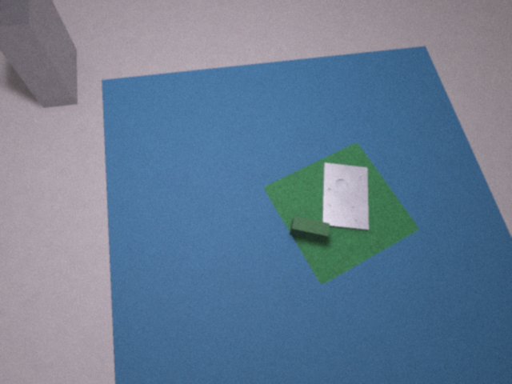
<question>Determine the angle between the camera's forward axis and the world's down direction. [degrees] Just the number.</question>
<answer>23</answer>
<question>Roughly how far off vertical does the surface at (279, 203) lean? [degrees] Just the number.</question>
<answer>90</answer>
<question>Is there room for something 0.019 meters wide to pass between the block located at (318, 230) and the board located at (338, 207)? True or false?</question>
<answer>False</answer>
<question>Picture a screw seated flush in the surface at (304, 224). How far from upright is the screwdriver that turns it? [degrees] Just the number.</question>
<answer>0</answer>
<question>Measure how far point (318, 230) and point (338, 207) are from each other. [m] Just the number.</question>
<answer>0.127</answer>
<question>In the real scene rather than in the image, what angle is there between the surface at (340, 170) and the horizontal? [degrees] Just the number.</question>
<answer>0</answer>
